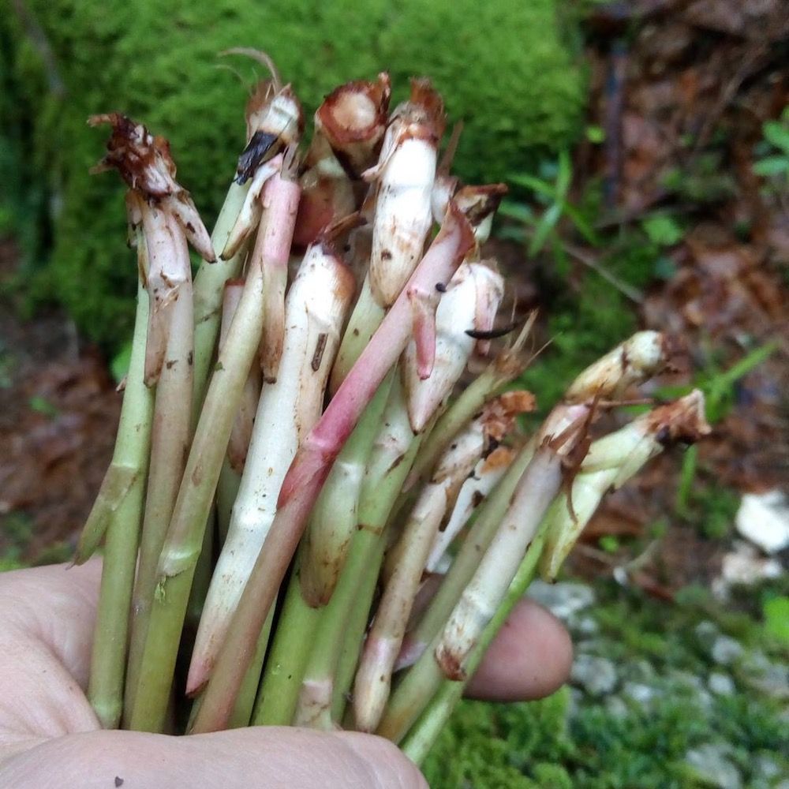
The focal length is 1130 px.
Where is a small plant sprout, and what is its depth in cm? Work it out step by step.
Pixel: (275, 437)
Edges: (193, 693), (335, 254)
Span in pixels = sqrt((335 - 193)^2 + (693 - 254)^2) = 461 px
Actual span ≈ 8.3 cm
Depth = focal length * actual span / span in pixels = 1130 * 8.3 / 461 = 20.3 cm
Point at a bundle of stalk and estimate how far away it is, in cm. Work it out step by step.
Pixel: (335, 431)
Edges: (297, 724), (379, 78)
Span in pixels = sqrt((379 - 297)^2 + (724 - 78)^2) = 651 px
Actual span ≈ 11.9 cm
Depth = focal length * actual span / span in pixels = 1130 * 11.9 / 651 = 20.7 cm
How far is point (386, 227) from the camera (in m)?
0.199
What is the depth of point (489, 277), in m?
0.208
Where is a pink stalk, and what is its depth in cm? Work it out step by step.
Pixel: (317, 473)
Edges: (195, 730), (455, 209)
Span in pixels = sqrt((455 - 195)^2 + (730 - 209)^2) = 582 px
Actual span ≈ 10.1 cm
Depth = focal length * actual span / span in pixels = 1130 * 10.1 / 582 = 19.6 cm
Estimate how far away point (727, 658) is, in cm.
30.2
